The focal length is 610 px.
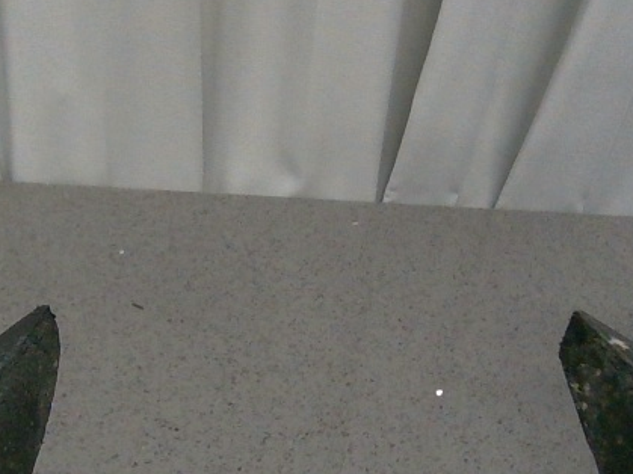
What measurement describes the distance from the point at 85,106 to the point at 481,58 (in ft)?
1.25

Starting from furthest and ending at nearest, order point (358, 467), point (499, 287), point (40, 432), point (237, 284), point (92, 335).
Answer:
point (499, 287), point (237, 284), point (92, 335), point (358, 467), point (40, 432)

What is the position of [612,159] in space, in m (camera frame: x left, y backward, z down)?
(-0.307, -0.660, -0.082)

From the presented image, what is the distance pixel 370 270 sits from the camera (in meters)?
0.57

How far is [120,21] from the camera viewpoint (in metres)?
0.52

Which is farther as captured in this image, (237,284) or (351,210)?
(351,210)

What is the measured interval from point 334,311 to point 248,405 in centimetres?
12.3

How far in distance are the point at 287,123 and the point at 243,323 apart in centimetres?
21.4

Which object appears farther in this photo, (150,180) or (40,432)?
(150,180)

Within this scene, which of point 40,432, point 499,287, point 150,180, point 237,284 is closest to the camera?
point 40,432

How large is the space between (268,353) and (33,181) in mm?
336

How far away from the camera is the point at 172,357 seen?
0.45 metres

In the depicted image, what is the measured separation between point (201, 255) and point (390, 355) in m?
0.19

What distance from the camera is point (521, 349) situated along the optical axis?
51.3cm

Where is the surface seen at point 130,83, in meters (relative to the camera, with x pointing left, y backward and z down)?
(0.176, -0.553, -0.145)

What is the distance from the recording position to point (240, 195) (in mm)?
643

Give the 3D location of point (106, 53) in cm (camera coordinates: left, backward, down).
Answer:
(19.4, -53.5, -17.0)

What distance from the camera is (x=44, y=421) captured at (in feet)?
0.29

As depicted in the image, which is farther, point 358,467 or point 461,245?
point 461,245

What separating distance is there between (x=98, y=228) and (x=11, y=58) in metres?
0.18

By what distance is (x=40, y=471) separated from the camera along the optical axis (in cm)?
35.8

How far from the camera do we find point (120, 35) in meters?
0.53

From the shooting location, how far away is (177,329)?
1.549 feet
